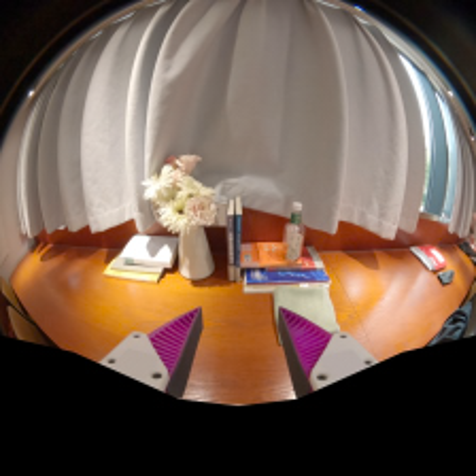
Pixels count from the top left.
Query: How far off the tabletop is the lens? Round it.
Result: 43 cm
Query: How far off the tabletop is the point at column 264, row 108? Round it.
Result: 56 cm
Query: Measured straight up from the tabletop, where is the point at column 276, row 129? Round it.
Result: 48 cm
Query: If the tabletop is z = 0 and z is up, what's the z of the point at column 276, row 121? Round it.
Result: 51 cm
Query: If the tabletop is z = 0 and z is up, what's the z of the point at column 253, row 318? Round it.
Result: 0 cm
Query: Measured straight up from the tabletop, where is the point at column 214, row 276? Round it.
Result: 0 cm
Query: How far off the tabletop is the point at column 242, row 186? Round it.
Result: 27 cm
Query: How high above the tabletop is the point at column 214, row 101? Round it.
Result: 59 cm
